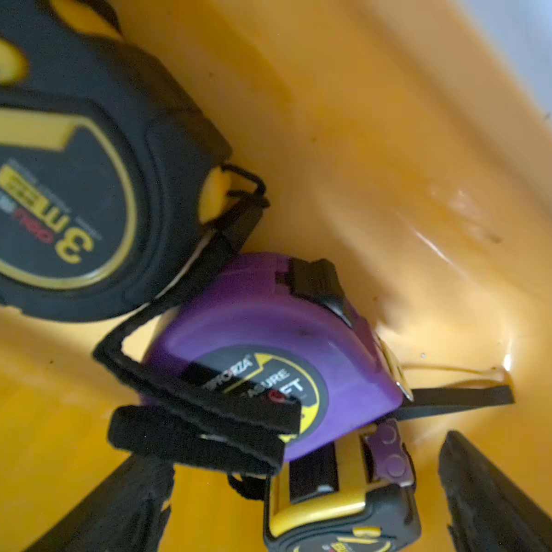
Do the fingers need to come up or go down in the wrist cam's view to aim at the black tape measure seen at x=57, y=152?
up

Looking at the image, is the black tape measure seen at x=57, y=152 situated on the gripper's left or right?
left

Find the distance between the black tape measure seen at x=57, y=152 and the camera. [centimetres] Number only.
5.9

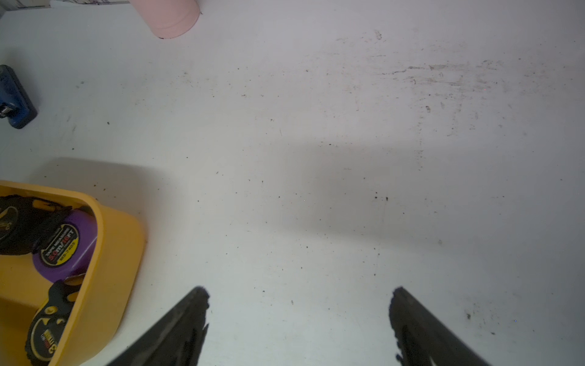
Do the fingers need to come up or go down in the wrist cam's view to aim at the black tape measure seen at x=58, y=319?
down

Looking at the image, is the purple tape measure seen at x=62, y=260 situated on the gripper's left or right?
left

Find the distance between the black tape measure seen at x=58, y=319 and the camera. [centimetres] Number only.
19.1

